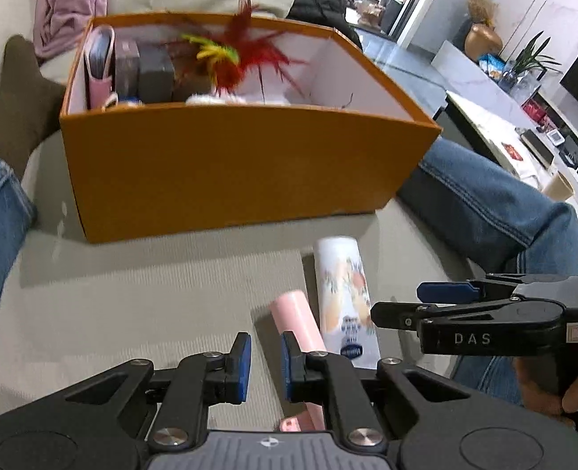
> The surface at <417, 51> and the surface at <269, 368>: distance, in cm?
About 306.7 cm
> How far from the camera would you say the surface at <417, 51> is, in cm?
About 245.3 cm
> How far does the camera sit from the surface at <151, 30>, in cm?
About 27.3 cm
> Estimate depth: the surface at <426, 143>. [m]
About 0.275 m
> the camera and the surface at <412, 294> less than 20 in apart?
Yep
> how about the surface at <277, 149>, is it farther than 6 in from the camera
Yep
